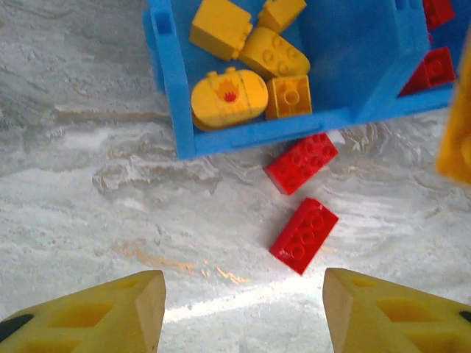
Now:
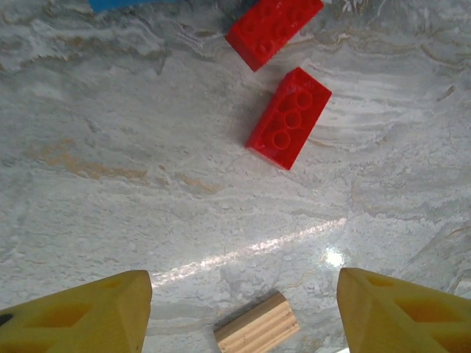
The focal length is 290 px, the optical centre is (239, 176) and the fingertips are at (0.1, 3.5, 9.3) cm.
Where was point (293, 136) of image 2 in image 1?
[306, 250]
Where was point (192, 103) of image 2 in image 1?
[233, 215]
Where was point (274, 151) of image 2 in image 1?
[291, 260]
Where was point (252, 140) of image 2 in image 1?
[275, 249]
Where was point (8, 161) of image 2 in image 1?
[99, 252]
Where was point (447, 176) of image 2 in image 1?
[431, 280]
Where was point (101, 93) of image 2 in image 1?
[169, 206]
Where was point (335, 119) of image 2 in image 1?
[340, 231]
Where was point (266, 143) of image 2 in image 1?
[286, 253]
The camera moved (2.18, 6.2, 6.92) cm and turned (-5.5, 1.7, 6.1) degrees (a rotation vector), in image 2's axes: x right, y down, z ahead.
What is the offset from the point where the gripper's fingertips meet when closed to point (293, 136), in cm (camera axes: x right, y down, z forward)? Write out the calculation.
In image 1: (306, 250)
Lens distortion: small
Without the rotation = (306, 250) rotated by (5.5, -1.7, -6.1) degrees = (302, 214)
Parallax in y = 214 - 136 = 78 px
Pixels from centre = 214 - 176 = 38 px
Depth = (focal length * move down - pixels from centre * move ahead) / parallax = (290 * 6.2 - 38 * 6.92) / 78 = (1798 - 262.96) / 78 = 1535.04 / 78 = 19.7 cm
Right of the camera = (x - centre x) * depth / focal length = (293 - 239) * 19.7 / 290 = 3.7 cm
Down from the camera = (y - centre y) * depth / focal length = (136 - 176) * 19.7 / 290 = -2.7 cm
From the fingertips = (right, down, depth) - fingertips = (3.7, -2.7, 19.7) - (0.1, 3.5, 9.3) = (3.6, -6.2, 10.4) cm
If I closed now, would that point be between the fingertips? no
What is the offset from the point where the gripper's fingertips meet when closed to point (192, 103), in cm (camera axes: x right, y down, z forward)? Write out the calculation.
In image 1: (233, 215)
Lens distortion: small
Without the rotation = (233, 215) rotated by (5.5, -1.7, -6.1) degrees = (227, 188)
Parallax in y = 188 - 103 = 85 px
Pixels from centre = 188 - 176 = 12 px
Depth = (focal length * move down - pixels from centre * move ahead) / parallax = (290 * 6.2 - 12 * 6.92) / 85 = (1798 - 83.04) / 85 = 1714.96 / 85 = 20.2 cm
Right of the camera = (x - centre x) * depth / focal length = (192 - 239) * 20.2 / 290 = -3.3 cm
Down from the camera = (y - centre y) * depth / focal length = (103 - 176) * 20.2 / 290 = -5.1 cm
From the fingertips = (right, down, depth) - fingertips = (-3.3, -5.1, 20.2) - (0.1, 3.5, 9.3) = (-3.4, -8.6, 10.9) cm
If I closed now, would that point be between the fingertips? no
